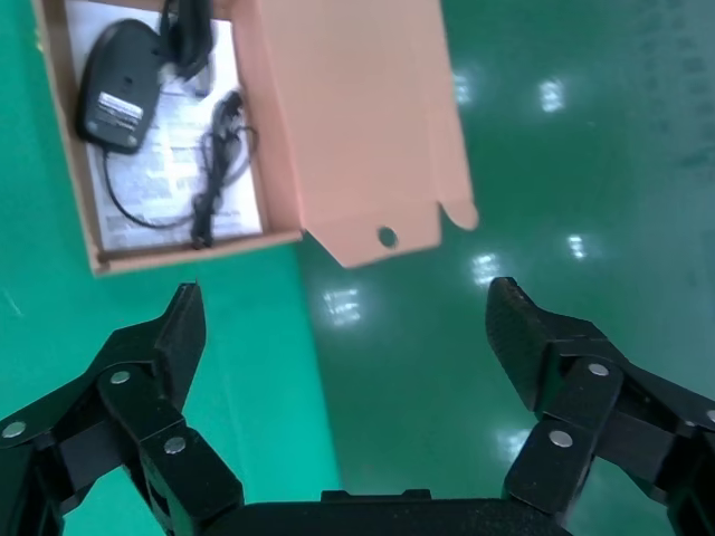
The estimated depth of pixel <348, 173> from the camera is 47.5 cm.
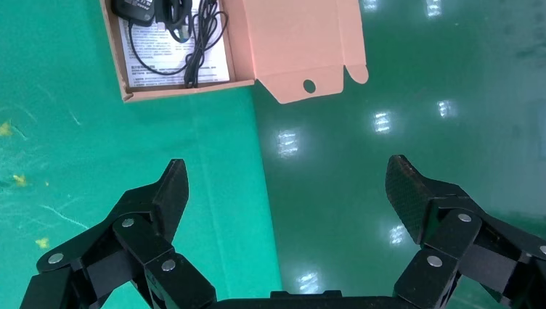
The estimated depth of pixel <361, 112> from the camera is 61.3 cm.
